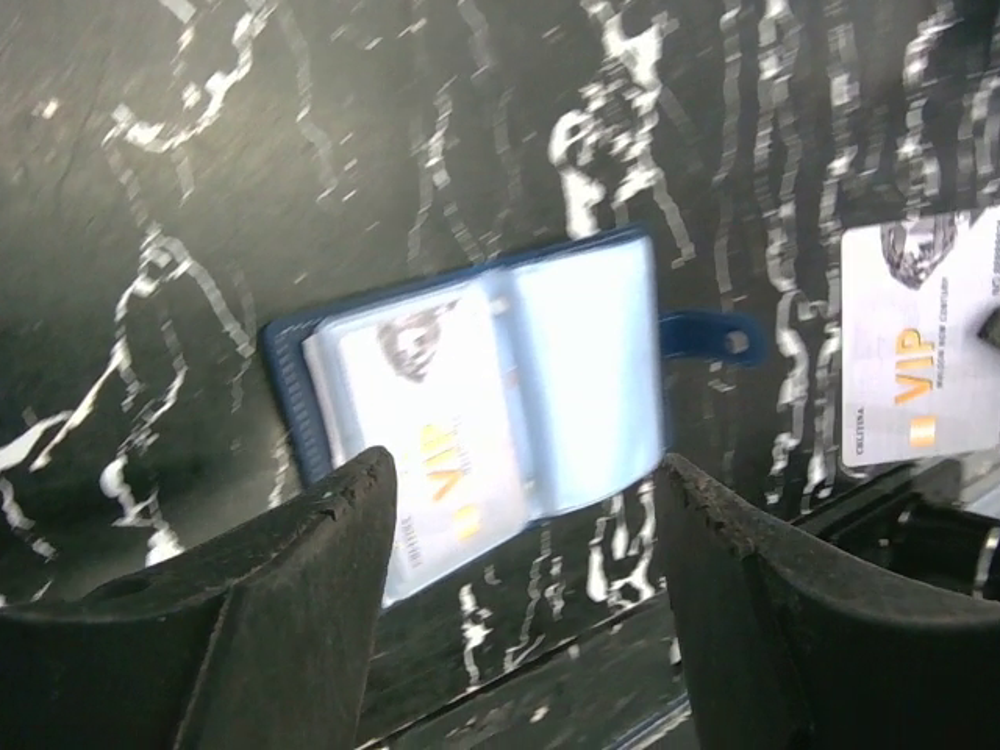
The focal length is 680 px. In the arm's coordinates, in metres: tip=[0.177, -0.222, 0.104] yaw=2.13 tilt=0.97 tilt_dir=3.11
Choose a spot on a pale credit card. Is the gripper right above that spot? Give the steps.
Pale credit card: pixel (924, 266)
Going straight down, the gripper lands at: (371, 416)
Error right in the picture ~ 0.142 m
Error up in the picture ~ 0.047 m
Picture right, in the arm's axes = (cos(yaw), sin(yaw)) = (cos(2.13), sin(2.13)) = (-0.531, 0.848)
Picture up, in the arm's axes = (-sin(yaw), cos(yaw)) = (-0.848, -0.531)
Move = error right * picture right + error up * picture up = 0.142 * (-0.531, 0.848) + 0.047 * (-0.848, -0.531) = (-0.115, 0.095) m
Target = tip + move = (0.177, -0.222) + (-0.115, 0.095) = (0.062, -0.127) m
Distance to move = sqrt((-0.115)**2 + 0.095**2) = 0.149 m
Lined up (within 0.02 m)? 0.149 >= 0.02, so no
